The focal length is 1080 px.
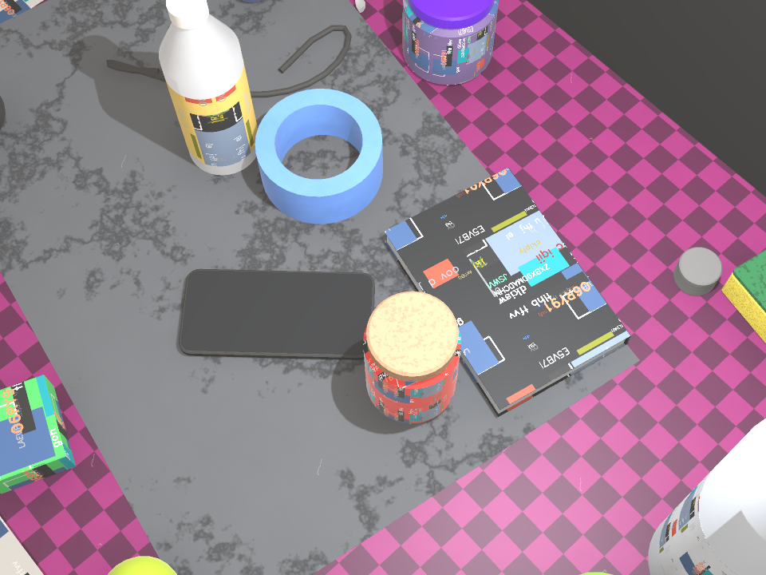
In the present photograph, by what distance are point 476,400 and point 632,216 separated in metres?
0.22

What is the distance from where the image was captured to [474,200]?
3.077 ft

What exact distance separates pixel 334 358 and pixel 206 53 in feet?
0.87

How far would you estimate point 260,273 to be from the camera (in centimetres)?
92.3

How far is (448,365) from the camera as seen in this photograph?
2.596 ft

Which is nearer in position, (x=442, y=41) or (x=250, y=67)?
(x=442, y=41)

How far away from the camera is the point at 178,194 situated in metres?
0.97

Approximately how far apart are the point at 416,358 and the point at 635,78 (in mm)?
695

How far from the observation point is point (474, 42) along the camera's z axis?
95.7 centimetres

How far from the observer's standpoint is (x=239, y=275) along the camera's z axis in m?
0.92

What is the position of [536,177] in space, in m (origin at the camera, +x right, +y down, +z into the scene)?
(0.137, -0.098, 0.969)

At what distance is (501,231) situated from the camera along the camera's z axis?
0.93 meters

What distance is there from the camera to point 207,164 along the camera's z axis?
37.79 inches

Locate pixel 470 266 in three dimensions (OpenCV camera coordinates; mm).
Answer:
(73, -18, 911)

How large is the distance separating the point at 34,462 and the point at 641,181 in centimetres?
56.4

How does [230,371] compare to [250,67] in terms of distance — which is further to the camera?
[250,67]
